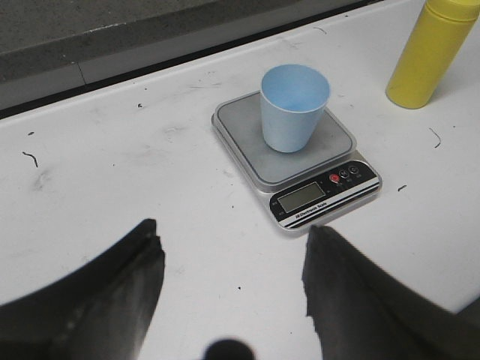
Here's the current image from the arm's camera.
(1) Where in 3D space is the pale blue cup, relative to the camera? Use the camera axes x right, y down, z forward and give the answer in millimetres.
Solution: [63, -86, 432]
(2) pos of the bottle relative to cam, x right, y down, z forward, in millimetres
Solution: [241, -166, 435]
